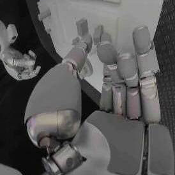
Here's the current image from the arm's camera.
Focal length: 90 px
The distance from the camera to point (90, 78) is 273 mm.
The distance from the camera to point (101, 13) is 101 mm.
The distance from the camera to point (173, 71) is 83 mm.
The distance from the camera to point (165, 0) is 45 mm.
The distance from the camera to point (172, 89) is 99 mm.
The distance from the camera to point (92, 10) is 108 mm.
